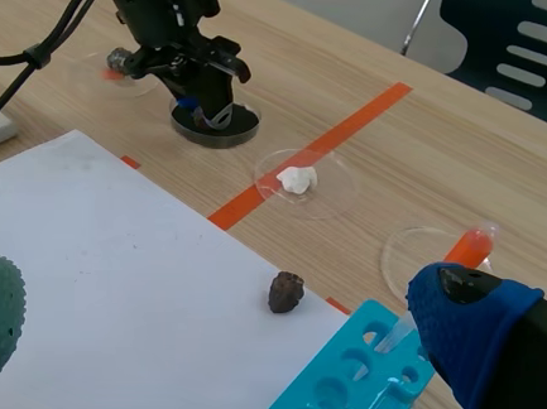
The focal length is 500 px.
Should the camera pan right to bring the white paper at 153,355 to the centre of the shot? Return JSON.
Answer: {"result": "no"}
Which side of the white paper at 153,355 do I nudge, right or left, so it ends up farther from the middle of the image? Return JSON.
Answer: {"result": "right"}
